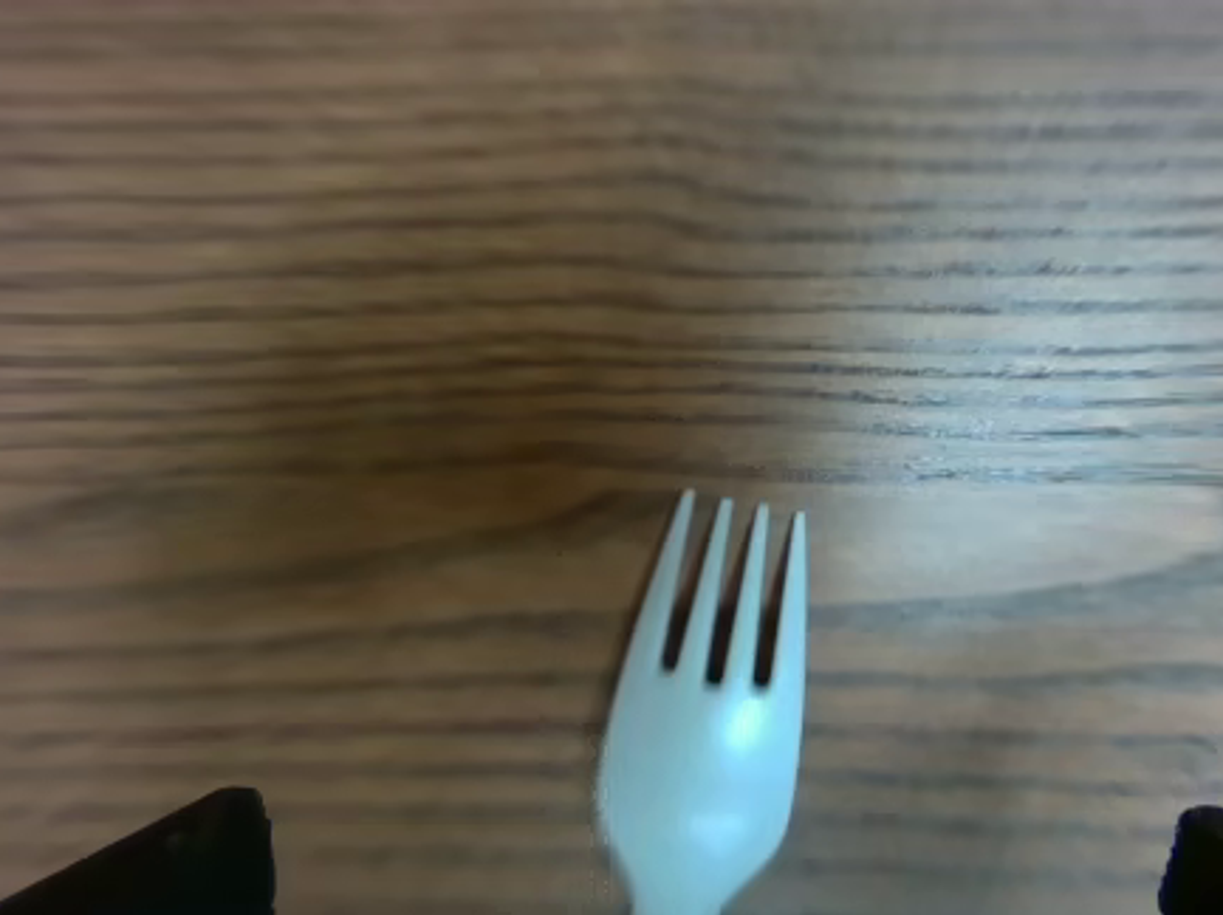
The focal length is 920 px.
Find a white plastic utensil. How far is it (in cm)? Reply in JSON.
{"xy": [704, 738], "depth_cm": 12.2}
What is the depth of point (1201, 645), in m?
0.129
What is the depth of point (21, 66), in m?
0.132
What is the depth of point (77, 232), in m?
0.133
